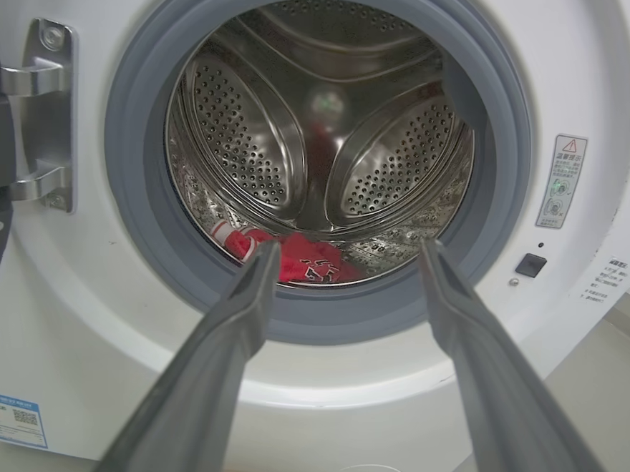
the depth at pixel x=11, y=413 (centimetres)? 44.5
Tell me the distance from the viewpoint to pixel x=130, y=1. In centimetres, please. 23.5
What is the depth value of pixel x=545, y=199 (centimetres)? 28.4
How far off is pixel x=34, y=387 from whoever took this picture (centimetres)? 41.4
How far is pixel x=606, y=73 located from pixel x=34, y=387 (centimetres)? 61.7
